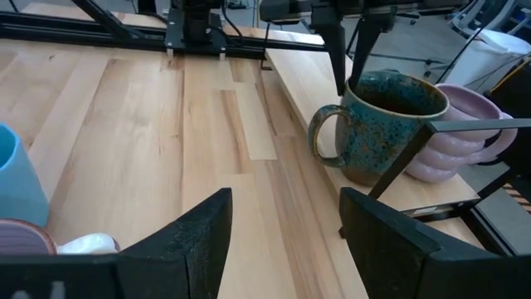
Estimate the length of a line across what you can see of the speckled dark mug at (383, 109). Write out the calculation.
Physical size ≈ 13.5 cm
Edge pixels: (327, 165), (415, 78)
Size in the image = √((415 - 327)² + (165 - 78)²) = 124 px
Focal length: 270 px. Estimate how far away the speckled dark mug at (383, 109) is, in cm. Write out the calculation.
Distance = focal length · physical size / size in the image = 270 · 13.5 / 124 = 29.4 cm
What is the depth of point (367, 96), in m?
0.307
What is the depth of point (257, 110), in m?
0.480
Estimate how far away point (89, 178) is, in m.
0.319
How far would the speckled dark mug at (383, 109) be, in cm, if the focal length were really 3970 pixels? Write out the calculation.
Distance = focal length · physical size / size in the image = 3970 · 13.5 / 124 = 432.2 cm
